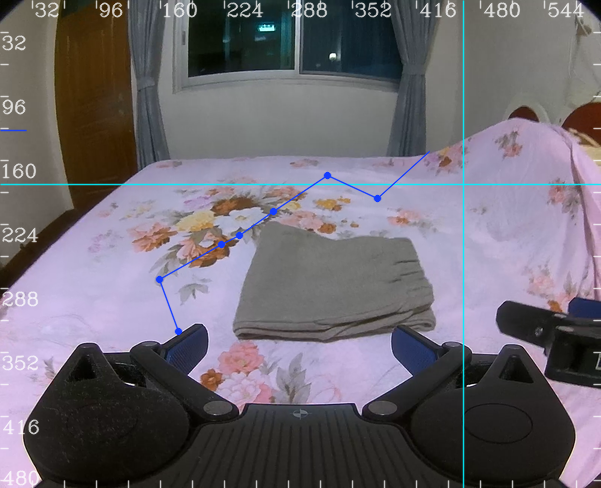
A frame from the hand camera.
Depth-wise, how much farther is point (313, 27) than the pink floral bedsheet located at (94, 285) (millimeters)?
1036
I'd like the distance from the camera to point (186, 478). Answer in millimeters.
37
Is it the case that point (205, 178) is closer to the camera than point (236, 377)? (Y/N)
N
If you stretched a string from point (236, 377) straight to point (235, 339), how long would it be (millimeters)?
67
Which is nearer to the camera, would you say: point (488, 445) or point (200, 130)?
point (488, 445)
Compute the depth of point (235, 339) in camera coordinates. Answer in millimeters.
379
